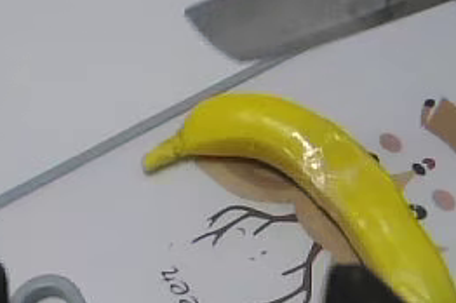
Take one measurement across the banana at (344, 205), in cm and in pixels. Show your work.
True size ~ 14.9 cm
Opposite edges: (187, 117), (442, 260)
Apparent size = sqrt((442 - 187)**2 + (260 - 117)**2) = 292 px
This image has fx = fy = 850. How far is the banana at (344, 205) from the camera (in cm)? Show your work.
Distance = focal length * true size / apparent size = 850 * 14.9 / 292 = 43.4 cm
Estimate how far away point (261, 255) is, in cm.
44.0
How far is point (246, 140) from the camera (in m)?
0.455
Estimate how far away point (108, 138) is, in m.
0.495
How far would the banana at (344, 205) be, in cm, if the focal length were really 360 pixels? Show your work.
Distance = focal length * true size / apparent size = 360 * 14.9 / 292 = 18.4 cm
